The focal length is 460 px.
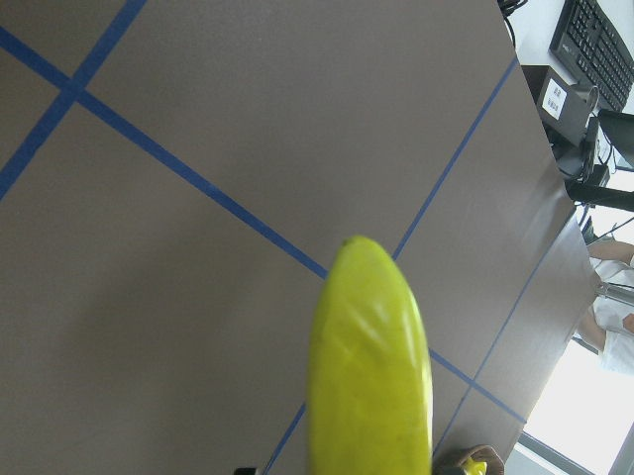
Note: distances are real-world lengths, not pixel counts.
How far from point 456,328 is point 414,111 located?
14.94 inches

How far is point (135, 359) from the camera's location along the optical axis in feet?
1.287

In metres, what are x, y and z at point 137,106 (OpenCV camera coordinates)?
(-0.130, -0.097, 0.334)

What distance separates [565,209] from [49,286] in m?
0.872

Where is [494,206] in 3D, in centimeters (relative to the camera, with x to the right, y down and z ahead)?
(27.3, -5.1, 70.6)

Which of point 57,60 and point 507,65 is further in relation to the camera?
point 507,65

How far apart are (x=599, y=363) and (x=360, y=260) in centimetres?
214.0

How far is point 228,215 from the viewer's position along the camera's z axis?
0.409m

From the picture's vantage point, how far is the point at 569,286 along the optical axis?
1.023m

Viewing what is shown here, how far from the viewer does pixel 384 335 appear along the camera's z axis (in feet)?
0.430

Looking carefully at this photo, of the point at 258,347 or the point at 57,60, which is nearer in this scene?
the point at 57,60

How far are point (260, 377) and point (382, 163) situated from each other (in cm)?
27.1

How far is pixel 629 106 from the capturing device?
1209 mm

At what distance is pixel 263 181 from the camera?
422 mm

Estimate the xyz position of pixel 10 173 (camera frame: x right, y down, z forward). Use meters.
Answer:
(-0.198, -0.042, 0.296)

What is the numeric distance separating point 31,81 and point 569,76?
3.207 feet

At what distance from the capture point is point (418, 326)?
13.4 centimetres

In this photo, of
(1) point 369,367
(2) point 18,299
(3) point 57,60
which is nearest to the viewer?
(1) point 369,367

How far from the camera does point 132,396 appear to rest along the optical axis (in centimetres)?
40.1

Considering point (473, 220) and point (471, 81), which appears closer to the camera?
point (471, 81)

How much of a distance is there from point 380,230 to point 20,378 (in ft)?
1.250

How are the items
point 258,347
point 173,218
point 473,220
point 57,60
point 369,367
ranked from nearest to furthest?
point 369,367 → point 57,60 → point 173,218 → point 258,347 → point 473,220

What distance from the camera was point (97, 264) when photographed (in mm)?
349
